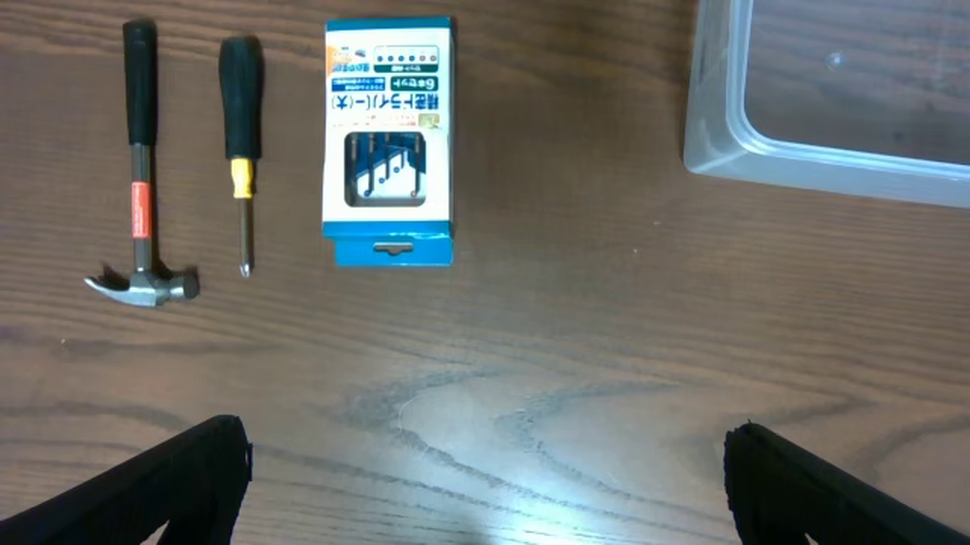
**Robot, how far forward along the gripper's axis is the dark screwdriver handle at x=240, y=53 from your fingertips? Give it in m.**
about 0.265 m

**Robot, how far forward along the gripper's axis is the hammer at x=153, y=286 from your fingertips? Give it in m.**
about 0.200 m

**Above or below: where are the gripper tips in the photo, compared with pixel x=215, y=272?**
below

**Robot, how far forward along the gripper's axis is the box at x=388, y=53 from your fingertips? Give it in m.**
about 0.249 m

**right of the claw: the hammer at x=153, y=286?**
no

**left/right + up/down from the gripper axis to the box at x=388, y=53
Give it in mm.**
59 mm to the left, 61 mm up

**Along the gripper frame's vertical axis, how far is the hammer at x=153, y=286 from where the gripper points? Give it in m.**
0.071 m down

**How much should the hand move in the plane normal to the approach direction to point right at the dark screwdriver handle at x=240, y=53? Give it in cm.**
15.6 cm to the left, 6.1 cm up

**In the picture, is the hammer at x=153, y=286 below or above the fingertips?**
above

